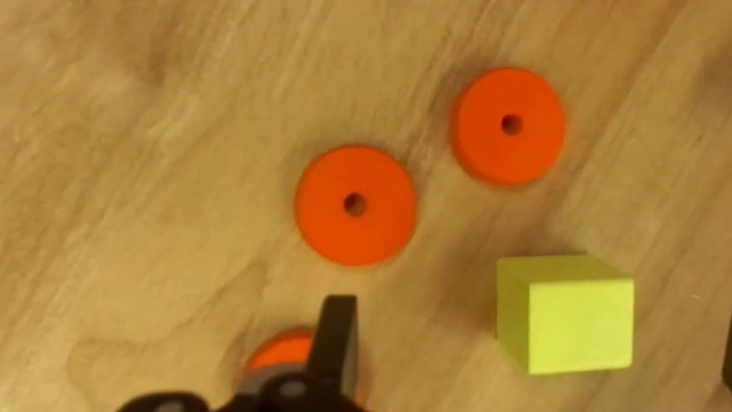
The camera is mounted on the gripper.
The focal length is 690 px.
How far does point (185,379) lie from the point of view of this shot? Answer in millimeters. 213 mm
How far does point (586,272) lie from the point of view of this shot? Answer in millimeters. 209 mm
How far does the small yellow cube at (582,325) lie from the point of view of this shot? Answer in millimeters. 201 mm
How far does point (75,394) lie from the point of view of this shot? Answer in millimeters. 209 mm
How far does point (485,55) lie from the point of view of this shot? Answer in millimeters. 226 mm
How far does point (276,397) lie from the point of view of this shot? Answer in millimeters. 112 mm
